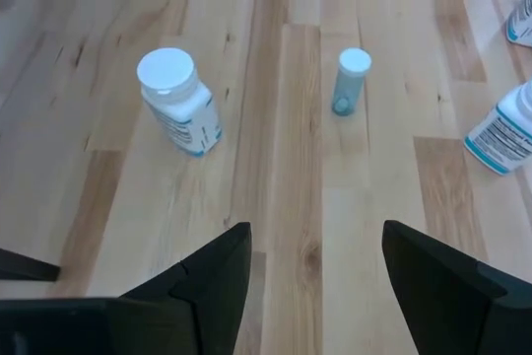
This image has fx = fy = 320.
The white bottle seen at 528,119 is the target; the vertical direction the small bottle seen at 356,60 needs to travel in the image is down.
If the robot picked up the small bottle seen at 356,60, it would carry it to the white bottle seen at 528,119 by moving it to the right in the frame.
